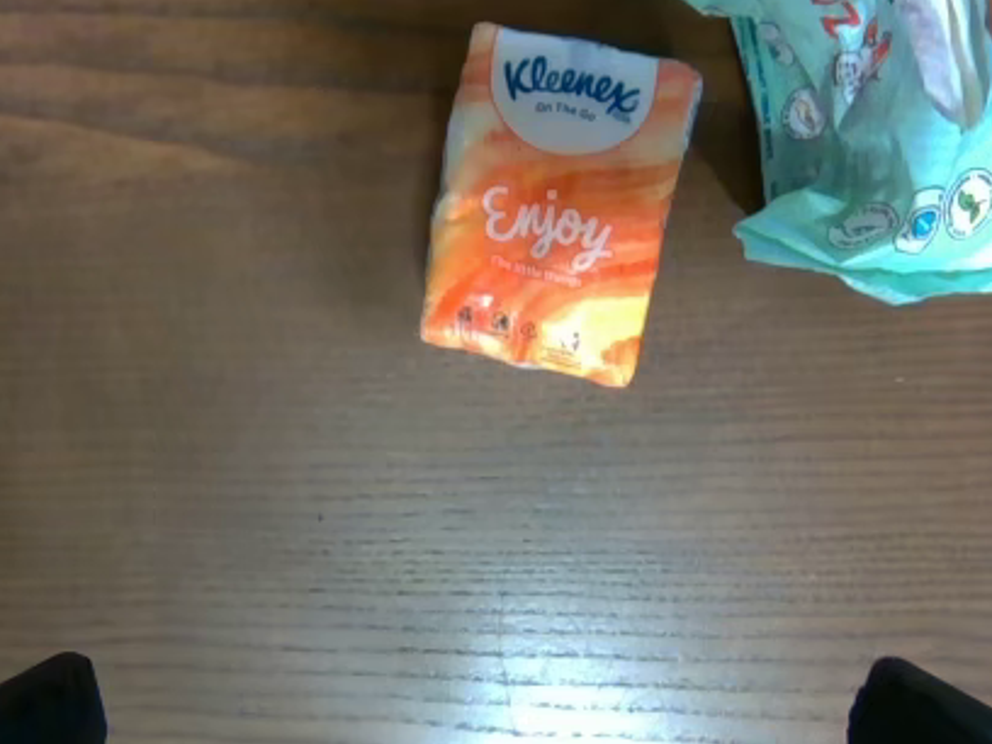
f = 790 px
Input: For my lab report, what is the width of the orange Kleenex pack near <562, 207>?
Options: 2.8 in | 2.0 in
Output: 2.0 in
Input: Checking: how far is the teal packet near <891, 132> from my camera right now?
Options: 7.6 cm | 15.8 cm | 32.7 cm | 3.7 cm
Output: 15.8 cm
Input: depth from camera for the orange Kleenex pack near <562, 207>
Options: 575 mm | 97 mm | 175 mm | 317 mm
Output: 175 mm
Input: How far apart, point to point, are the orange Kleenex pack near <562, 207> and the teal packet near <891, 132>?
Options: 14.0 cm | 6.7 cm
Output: 6.7 cm
